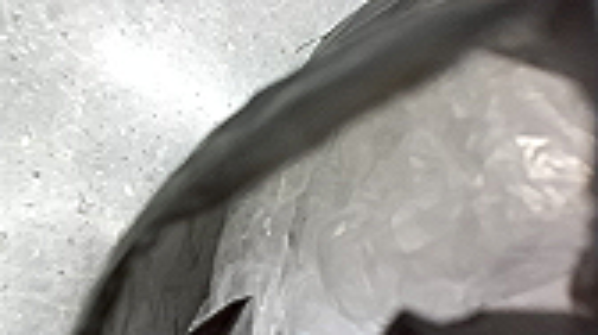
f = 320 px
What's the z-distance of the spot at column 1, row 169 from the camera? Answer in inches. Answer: Around 7.4 in.
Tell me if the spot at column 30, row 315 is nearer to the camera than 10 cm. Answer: Nope.
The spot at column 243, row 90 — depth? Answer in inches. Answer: Around 10.7 in.
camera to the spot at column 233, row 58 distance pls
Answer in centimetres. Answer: Around 27.3 cm.
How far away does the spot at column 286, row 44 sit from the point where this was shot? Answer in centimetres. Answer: Around 30.2 cm.
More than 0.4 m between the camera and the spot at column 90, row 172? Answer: Nope.
